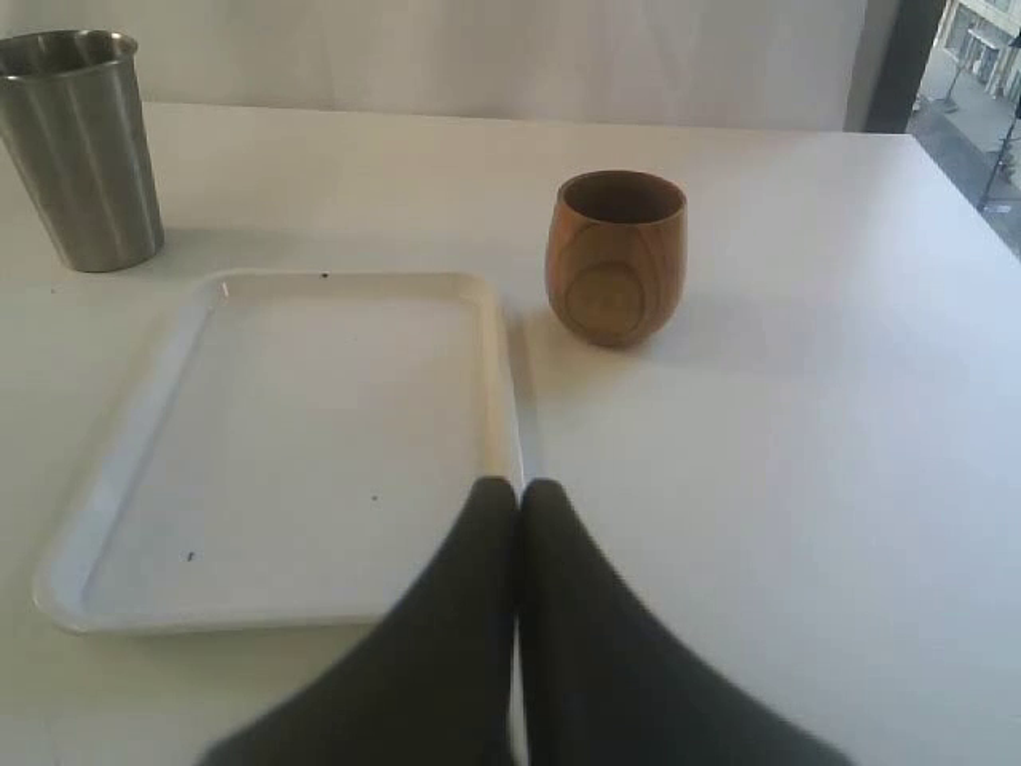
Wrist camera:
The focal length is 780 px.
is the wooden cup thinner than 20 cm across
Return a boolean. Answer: True
